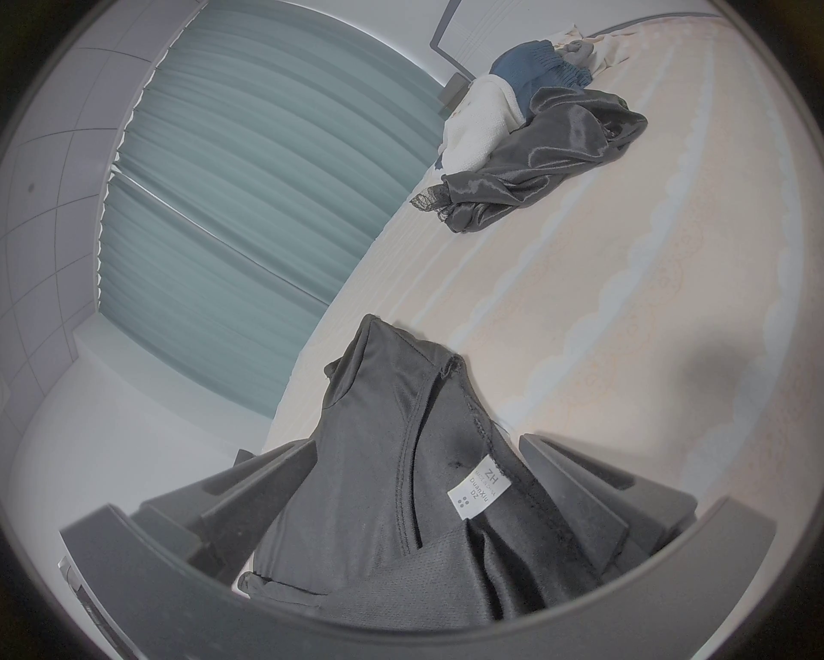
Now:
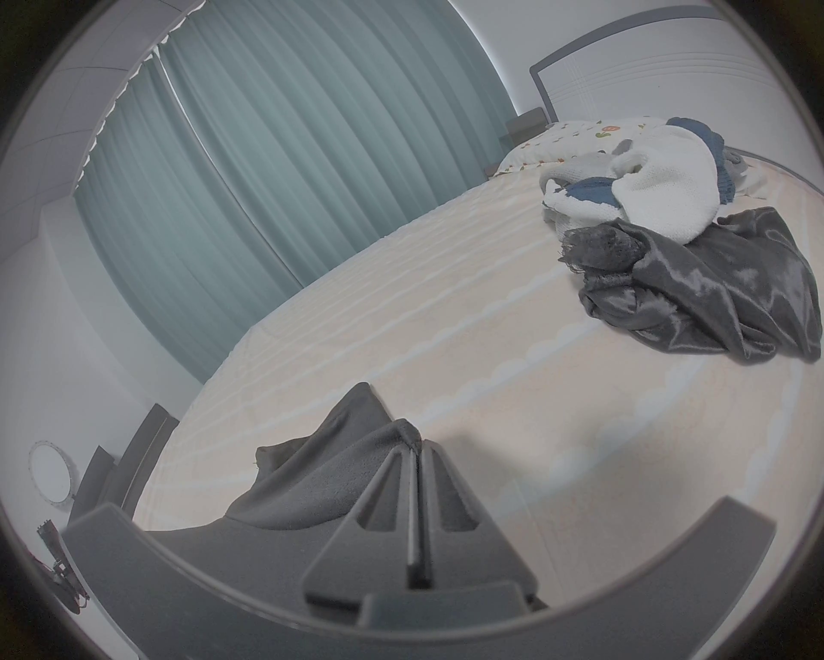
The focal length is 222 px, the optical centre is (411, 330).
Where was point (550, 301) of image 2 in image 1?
[441, 236]
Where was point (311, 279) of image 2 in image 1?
[333, 296]
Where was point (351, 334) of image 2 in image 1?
[361, 308]
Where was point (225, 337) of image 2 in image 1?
[281, 372]
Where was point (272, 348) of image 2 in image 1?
[319, 349]
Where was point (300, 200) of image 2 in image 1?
[299, 237]
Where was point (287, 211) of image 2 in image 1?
[293, 250]
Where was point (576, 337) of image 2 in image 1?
[445, 247]
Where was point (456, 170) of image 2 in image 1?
[412, 157]
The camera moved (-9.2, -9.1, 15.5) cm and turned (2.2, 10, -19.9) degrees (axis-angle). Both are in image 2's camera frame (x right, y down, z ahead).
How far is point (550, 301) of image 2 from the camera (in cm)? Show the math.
Match in image 1: (441, 236)
Lens distortion: too large to triangulate
Depth by eye ≈ 17.9 cm
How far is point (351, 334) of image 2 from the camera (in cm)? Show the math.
Match in image 1: (361, 308)
Lens distortion: small
Without the rotation = (361, 308) rotated by (-2.2, -10, 19.9) degrees = (329, 292)
Parallax in y = 292 − 334 = -42 px
Pixels from centre = 292 − 330 = -38 px
Depth = (focal length × move down − pixels from centre × move ahead) / parallax = (222 × (-9.1) − (-38) × 15.5) / (-42) = (-2020.2 − (-589)) / (-42) = -1431.2 / (-42) = 34.1 cm
